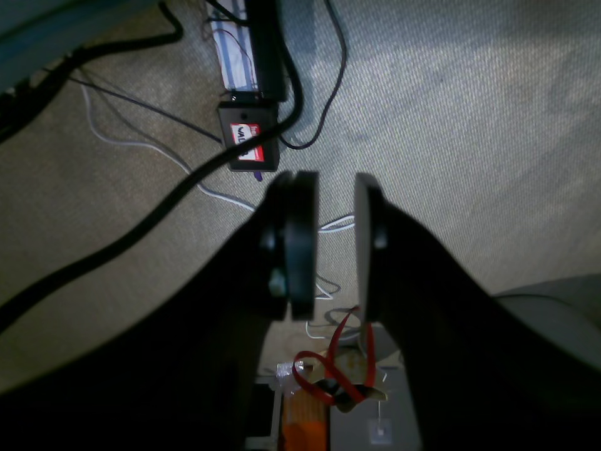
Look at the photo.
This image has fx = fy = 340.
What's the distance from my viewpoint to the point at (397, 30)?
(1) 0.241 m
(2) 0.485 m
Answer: 2
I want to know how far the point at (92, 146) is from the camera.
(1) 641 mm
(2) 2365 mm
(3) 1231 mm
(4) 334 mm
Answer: 1
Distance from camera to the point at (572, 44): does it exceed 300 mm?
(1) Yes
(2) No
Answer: 1
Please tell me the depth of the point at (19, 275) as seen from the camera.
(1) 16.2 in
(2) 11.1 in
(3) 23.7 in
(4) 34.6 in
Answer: 4
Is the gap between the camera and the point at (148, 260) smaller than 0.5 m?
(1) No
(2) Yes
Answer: 1
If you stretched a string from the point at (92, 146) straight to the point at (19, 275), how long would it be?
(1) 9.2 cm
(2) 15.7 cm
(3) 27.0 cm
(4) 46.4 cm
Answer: 4
